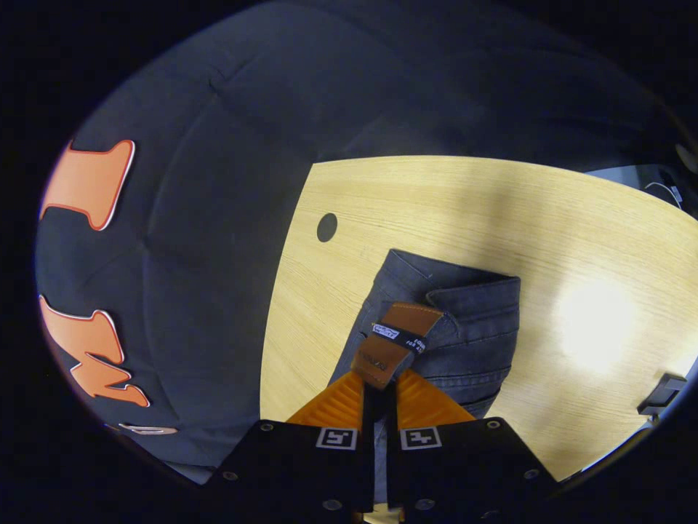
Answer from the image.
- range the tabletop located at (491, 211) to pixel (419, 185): 11 centimetres
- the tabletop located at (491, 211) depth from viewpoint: 21 centimetres
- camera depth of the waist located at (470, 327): 19 centimetres
